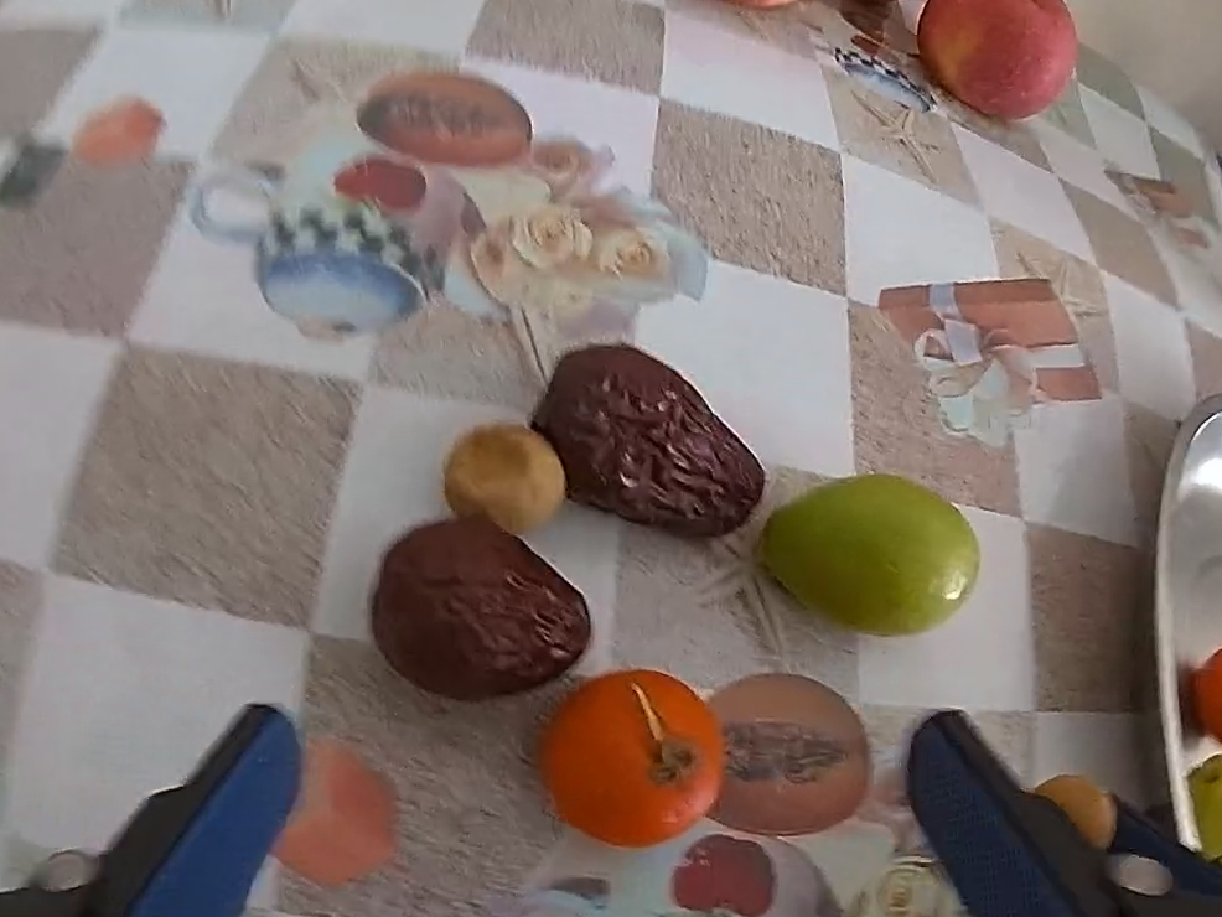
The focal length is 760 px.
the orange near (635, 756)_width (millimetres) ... 37
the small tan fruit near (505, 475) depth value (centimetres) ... 15
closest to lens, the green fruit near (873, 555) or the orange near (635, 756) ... orange
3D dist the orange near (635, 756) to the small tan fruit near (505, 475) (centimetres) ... 6
